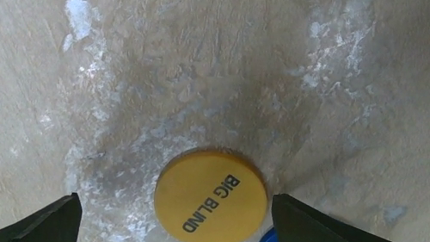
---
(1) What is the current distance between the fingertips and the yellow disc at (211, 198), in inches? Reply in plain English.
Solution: Something like 0.7 inches.
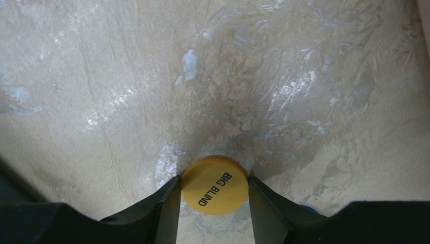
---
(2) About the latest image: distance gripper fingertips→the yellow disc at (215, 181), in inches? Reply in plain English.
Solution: Estimated at 0.1 inches.
